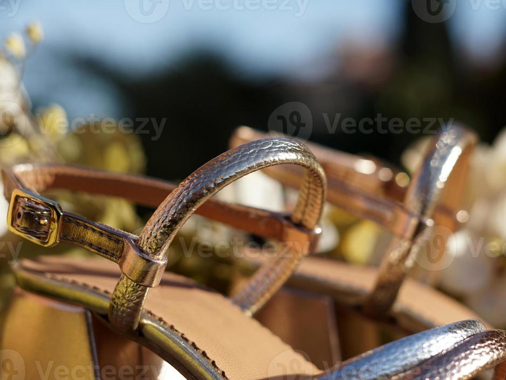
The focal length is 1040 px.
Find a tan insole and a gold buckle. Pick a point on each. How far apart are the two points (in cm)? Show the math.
Tan insole: at (270, 352), depth ≈ 40.0 cm
Gold buckle: at (34, 218), depth ≈ 35.3 cm
Offset across the image ≈ 9.2 cm
Depth offset = 40.0 - 35.3 = 4.7 cm
Distance = √(offset across the image² + depth offset²) = √(9.2² + 4.7²) = 10.3 cm
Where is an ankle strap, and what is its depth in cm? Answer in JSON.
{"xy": [170, 217], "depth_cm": 34.2}
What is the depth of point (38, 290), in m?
0.392
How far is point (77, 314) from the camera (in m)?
0.384
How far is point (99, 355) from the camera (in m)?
0.383
